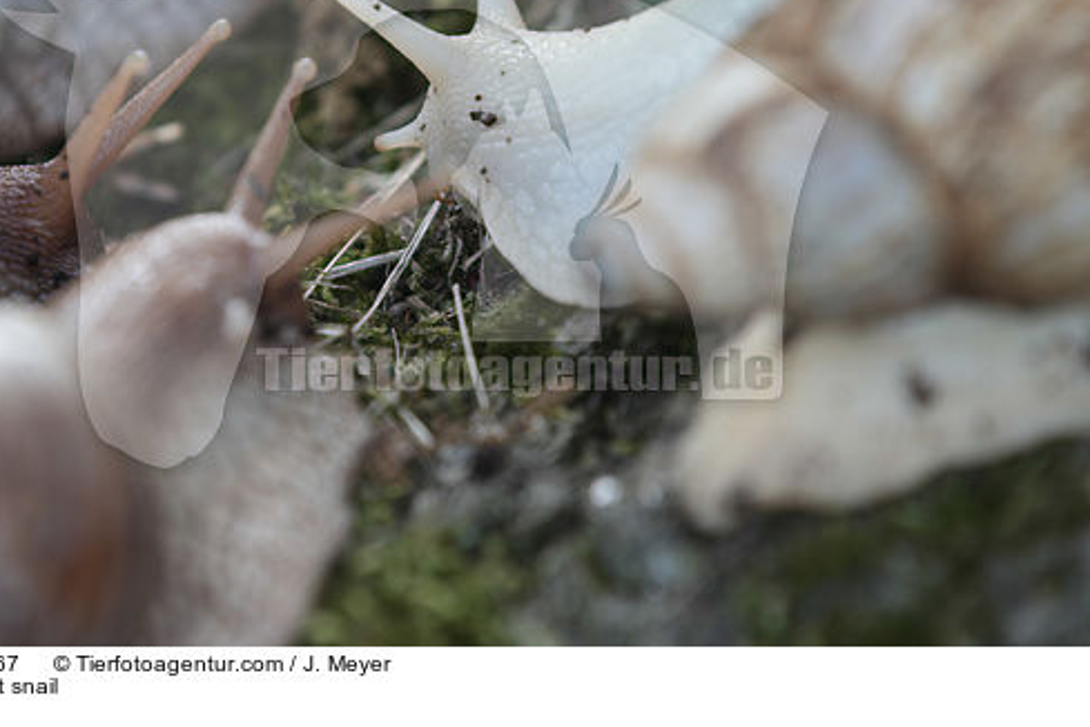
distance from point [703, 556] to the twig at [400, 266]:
4.6 centimeters
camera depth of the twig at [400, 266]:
19.3 centimeters
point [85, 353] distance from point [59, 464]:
2.0 centimeters
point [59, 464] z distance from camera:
15.5 centimeters
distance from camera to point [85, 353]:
17.3 centimeters
